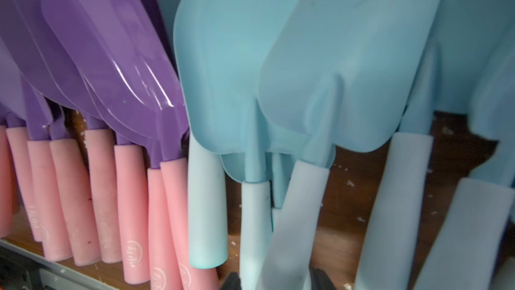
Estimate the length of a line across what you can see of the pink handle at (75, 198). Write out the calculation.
Physical span ≈ 11.2 cm
Edge pixels: (65, 139), (88, 264)
Span in the image = √((88 - 65)² + (264 - 139)²) = 127 px
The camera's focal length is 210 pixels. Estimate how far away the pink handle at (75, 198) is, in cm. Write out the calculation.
Depth = focal length · physical span / span in the image = 210 · 11.2 / 127 = 18.5 cm
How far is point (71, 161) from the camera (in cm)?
18.9
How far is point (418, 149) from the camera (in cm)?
10.3
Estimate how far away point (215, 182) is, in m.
0.130
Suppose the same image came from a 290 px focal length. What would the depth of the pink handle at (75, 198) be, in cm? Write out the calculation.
Depth = focal length · physical span / span in the image = 290 · 11.2 / 127 = 25.6 cm
